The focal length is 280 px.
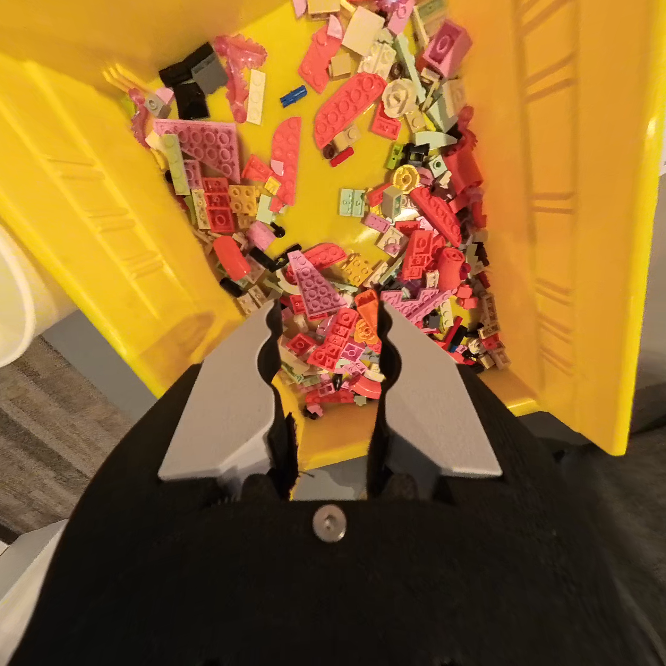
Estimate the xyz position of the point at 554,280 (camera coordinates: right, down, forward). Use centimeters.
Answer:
(11.1, -2.6, 13.9)

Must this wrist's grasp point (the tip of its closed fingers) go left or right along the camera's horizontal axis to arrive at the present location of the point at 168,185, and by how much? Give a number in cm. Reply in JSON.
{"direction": "left", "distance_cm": 10.5}

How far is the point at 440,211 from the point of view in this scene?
0.594 feet

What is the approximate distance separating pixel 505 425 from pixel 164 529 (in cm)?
8.0

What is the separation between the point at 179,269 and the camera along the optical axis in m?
0.167

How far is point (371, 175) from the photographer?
0.176 meters

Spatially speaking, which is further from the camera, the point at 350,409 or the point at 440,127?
the point at 350,409

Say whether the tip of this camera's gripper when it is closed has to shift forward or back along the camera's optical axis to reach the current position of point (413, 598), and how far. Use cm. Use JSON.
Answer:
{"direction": "back", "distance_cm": 11.0}

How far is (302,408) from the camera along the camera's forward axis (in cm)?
26.3

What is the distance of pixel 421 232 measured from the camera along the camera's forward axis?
17.8 centimetres

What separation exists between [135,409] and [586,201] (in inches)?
14.13

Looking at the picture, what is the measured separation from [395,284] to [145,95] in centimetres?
18.1

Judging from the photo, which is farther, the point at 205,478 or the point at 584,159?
the point at 584,159

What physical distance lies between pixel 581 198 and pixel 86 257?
0.203 meters

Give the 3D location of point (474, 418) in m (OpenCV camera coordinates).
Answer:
(0.038, 0.023, 0.075)

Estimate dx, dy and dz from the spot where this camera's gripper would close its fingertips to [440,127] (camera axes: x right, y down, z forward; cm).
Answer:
(6.1, -10.3, 0.8)

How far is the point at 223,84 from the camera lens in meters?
0.153

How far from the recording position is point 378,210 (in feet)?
0.601

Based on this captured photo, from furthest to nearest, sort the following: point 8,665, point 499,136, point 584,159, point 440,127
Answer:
point 440,127 → point 499,136 → point 584,159 → point 8,665

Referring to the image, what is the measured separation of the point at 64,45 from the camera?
0.117 meters

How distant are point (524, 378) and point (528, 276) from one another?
8.6 centimetres

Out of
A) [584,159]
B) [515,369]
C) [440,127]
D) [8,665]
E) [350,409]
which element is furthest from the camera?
[350,409]

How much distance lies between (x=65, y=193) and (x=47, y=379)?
147.9 cm

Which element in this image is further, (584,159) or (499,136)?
(499,136)

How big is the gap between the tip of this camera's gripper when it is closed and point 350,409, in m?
0.133

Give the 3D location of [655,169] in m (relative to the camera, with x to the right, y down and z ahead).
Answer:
(0.103, -0.052, 0.089)

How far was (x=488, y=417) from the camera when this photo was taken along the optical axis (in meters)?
0.075
